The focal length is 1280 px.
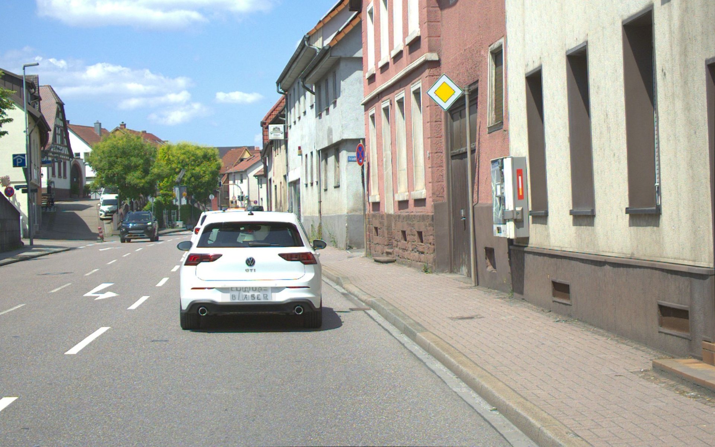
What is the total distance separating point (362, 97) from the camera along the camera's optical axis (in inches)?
1507

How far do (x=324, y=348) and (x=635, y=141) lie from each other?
4147 mm

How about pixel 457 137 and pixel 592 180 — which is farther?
pixel 457 137

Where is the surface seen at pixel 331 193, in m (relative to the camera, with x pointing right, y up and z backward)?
(-0.84, 0.90, -45.26)

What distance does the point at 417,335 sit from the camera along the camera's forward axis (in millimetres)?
14660

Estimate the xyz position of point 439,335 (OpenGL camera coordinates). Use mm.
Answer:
(924, -1264, -13994)

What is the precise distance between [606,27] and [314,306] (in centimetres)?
479

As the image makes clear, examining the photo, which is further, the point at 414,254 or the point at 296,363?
the point at 414,254

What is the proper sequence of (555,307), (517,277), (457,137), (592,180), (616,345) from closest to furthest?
(616,345), (592,180), (555,307), (517,277), (457,137)

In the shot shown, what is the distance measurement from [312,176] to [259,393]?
44329mm

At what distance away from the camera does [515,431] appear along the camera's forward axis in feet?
28.4

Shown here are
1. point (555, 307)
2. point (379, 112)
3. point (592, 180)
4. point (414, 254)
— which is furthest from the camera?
point (379, 112)

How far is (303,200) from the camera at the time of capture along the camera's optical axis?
6032 cm

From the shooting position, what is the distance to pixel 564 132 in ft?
46.8

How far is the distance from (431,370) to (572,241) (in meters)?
3.01

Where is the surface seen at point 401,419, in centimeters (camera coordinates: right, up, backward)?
(33, -143, -916)

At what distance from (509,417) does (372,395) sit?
164cm

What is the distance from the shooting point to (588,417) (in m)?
8.46

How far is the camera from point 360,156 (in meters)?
38.4

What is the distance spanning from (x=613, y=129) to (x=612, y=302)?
5.46 ft

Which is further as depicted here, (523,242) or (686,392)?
(523,242)

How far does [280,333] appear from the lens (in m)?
15.4

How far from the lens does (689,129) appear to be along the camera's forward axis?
10009 mm
